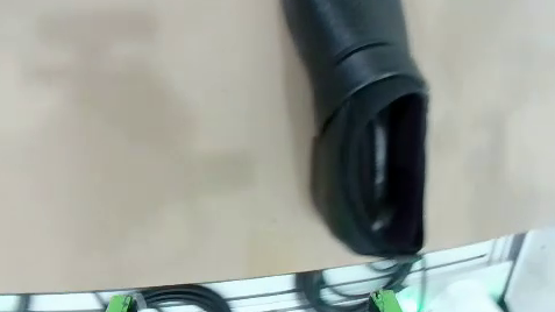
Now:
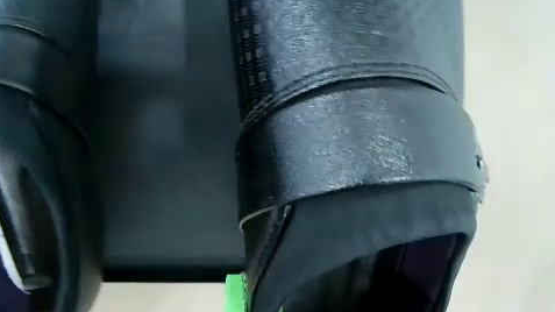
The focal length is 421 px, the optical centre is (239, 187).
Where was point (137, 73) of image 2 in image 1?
out of view
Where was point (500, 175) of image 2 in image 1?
out of view
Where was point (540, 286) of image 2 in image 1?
[461, 16]
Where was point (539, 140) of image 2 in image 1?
out of view
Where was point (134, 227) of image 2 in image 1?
out of view
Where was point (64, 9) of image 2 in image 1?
out of view
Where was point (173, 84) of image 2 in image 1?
out of view
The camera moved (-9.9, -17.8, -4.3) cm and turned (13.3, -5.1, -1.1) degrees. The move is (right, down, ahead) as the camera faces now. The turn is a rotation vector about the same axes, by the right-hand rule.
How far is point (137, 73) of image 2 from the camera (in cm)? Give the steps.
In image 1: out of view, so can't triangulate
Depth ≈ 21.0 cm
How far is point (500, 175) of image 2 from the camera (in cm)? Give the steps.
In image 1: out of view, so can't triangulate
Depth ≈ 33.7 cm
